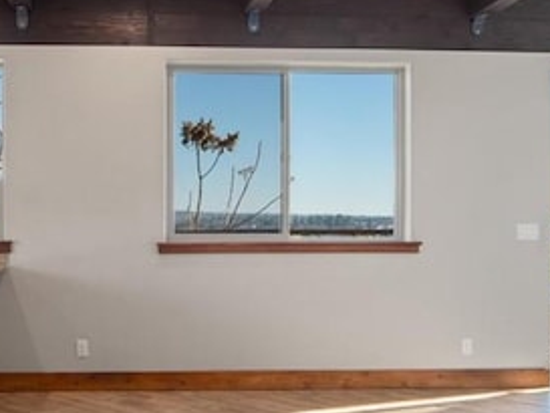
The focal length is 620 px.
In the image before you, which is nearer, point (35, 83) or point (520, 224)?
point (35, 83)

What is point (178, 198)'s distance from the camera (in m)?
4.54

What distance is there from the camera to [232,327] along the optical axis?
4.45m

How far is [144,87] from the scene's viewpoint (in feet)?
14.3

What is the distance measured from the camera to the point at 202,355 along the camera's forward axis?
4374mm

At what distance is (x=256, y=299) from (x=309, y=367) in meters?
0.62

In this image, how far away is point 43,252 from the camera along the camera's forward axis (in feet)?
13.6

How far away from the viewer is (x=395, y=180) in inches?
195

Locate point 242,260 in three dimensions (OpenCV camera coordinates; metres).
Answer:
(-0.25, 0.40, 4.51)

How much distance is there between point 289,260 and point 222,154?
0.92m

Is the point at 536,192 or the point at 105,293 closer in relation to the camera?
the point at 105,293

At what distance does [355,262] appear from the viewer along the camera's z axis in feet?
15.5

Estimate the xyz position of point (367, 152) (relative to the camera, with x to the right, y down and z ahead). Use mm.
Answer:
(646, -394, 4924)

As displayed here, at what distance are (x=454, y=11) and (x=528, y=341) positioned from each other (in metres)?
2.46

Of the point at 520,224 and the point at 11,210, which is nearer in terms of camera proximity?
the point at 11,210

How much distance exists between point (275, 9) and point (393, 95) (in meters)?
1.11

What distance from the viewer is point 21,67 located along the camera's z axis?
416cm

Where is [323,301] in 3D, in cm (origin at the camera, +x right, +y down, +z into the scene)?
(32, 69, 463)

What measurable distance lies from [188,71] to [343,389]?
8.36ft

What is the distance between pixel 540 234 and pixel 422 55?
61.7 inches

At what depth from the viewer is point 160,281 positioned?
4336 millimetres
